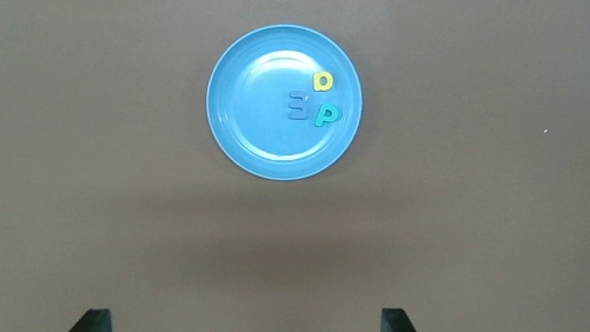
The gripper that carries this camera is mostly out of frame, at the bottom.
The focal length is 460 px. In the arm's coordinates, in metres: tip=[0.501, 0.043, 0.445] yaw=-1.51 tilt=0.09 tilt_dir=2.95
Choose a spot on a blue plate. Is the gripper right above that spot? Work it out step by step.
Blue plate: at (285, 93)
Where the gripper would land: (276, 135)
Offset right in the image ≈ 0.012 m
Offset up in the image ≈ 0.054 m
Image right, in the arm's axes = (cos(yaw), sin(yaw)) = (cos(-1.51), sin(-1.51)) = (0.061, -0.998)
Image up, in the arm's axes = (-sin(yaw), cos(yaw)) = (0.998, 0.061)
Move = offset right · image right + offset up · image up = 0.012 · (0.061, -0.998) + 0.054 · (0.998, 0.061) = (0.055, -0.009) m
Target = tip + move = (0.501, 0.043) + (0.055, -0.009) = (0.556, 0.034) m
Length of the move = √(0.055² + (-0.009)²) = 0.056 m
Lined up (within 0.02 m)? 0.056 ≥ 0.02, so no
